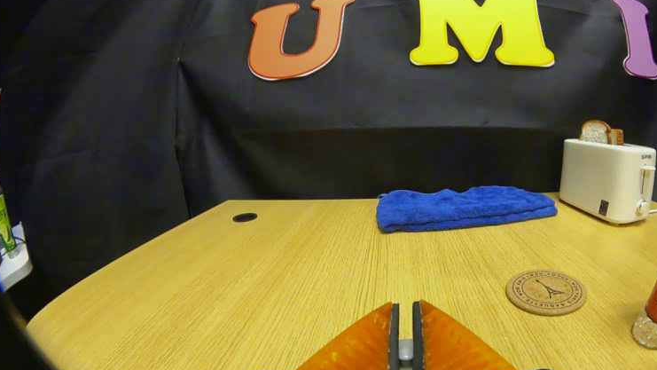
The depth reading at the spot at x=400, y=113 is 0.594m.
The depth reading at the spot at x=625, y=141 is 0.395m.
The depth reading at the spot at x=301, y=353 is 0.197m.
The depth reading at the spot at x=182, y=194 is 0.800m.
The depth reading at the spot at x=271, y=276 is 0.340m.
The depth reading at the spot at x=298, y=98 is 0.674m.
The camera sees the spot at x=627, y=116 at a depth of 0.380m.
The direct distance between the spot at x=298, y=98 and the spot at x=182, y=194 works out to 0.481m.
